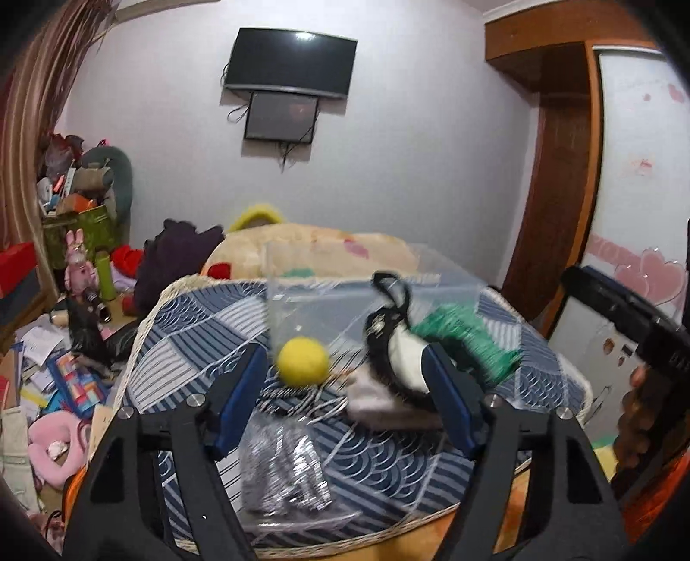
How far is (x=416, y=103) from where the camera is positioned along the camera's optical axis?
144.6cm

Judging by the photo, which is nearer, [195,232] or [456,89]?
[195,232]

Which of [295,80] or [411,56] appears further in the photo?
[411,56]

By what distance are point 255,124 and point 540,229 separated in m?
2.247

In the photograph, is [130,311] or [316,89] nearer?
[130,311]

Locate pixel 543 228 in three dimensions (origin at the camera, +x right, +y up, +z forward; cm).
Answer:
(165.1, 42.5, 173.6)

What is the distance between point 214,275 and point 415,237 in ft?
4.983

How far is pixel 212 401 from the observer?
0.070m

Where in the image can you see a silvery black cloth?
(279, 469)

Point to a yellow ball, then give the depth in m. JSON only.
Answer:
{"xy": [302, 361], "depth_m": 0.215}

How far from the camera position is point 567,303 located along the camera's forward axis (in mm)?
1051

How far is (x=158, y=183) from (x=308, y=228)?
1144 millimetres

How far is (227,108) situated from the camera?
119.4 cm

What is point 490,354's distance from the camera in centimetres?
19.6

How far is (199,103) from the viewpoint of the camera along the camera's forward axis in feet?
3.686

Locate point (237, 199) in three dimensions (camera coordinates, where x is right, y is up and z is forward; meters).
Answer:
(-0.647, 0.481, 1.451)

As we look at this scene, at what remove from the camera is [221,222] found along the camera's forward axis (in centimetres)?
147.8

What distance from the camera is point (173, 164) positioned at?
4.058 ft

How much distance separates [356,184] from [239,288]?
138.5 cm
